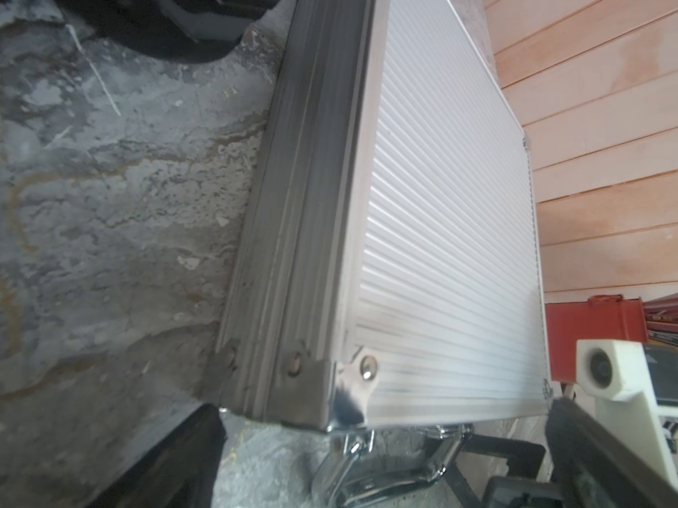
[request] Can you tell me the distance from the gripper's fingers to the ribbed silver case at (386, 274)? Give it in cm.
[reply] 4 centimetres.
